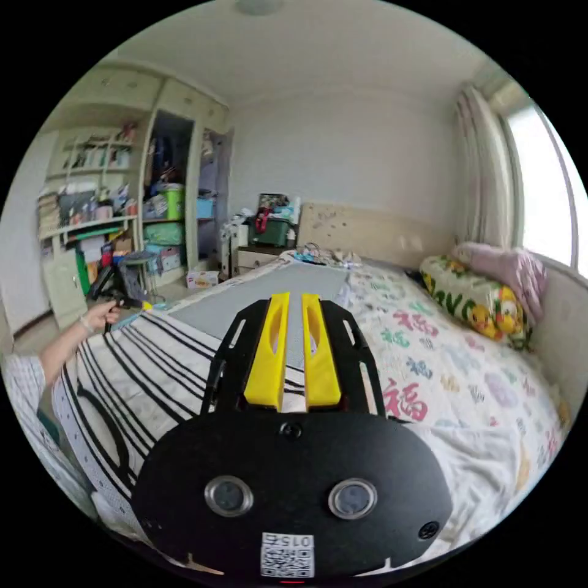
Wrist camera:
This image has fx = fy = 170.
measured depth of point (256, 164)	7.4 ft
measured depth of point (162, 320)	1.7 ft
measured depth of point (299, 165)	6.9 ft
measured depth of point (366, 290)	3.8 ft
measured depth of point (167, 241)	7.0 ft
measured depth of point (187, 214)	6.9 ft
